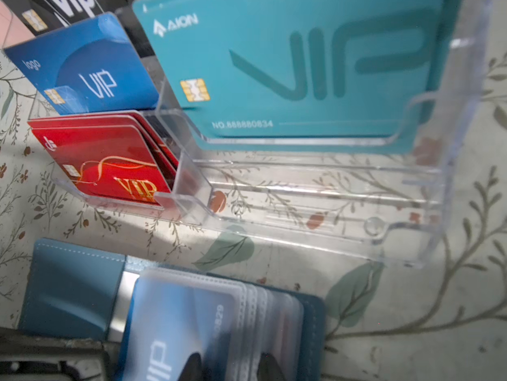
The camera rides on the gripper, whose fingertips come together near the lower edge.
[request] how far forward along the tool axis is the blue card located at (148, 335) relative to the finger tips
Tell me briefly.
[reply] About 0.018 m, forward only.
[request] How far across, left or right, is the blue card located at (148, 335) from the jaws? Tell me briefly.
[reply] About 0.034 m left, I think.
